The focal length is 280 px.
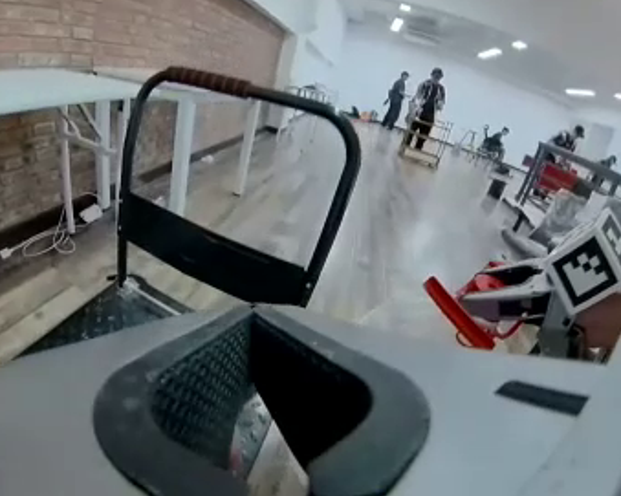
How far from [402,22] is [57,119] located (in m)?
5.563

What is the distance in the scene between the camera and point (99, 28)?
72.0cm

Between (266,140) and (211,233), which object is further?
(266,140)

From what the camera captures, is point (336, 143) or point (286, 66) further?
point (336, 143)

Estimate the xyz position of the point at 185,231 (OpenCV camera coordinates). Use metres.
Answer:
(-0.268, -0.028, 0.563)

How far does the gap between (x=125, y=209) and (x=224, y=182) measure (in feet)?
4.720

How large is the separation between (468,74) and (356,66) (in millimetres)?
2083

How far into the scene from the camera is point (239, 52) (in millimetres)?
2013

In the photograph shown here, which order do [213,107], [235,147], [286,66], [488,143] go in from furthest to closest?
1. [488,143]
2. [286,66]
3. [235,147]
4. [213,107]

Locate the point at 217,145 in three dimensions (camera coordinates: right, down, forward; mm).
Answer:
(-869, -957, 2375)

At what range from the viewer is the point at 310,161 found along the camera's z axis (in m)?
2.932

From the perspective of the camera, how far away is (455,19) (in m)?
2.599

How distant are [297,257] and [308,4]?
3.290 metres

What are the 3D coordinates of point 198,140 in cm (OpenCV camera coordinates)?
(-90.6, -87.3, 201.4)

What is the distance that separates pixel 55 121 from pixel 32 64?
0.275 meters

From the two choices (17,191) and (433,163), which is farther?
(433,163)

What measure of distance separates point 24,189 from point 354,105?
5.416 m

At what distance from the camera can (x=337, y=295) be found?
1354 millimetres

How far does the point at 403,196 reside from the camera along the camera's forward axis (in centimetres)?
279.3

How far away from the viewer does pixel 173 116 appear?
154.6cm

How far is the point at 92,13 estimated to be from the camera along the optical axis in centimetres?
64.4

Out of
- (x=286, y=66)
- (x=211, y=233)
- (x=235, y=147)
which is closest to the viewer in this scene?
(x=211, y=233)

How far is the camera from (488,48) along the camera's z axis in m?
3.889
